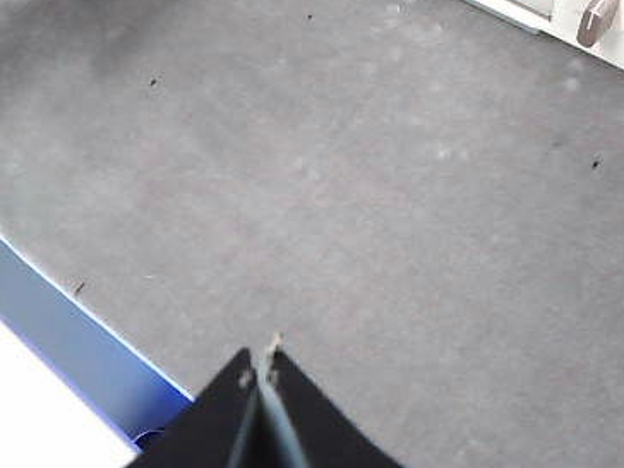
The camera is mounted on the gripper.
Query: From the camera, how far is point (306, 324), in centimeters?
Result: The depth is 47 cm.
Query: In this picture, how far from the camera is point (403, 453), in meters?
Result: 0.43 m or so.
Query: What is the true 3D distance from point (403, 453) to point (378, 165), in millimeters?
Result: ~177 mm
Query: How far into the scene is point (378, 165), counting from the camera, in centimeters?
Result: Roughly 50 cm from the viewpoint.
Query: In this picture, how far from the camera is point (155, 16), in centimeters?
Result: Estimated at 57 cm.
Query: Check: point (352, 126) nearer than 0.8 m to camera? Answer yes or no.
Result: yes
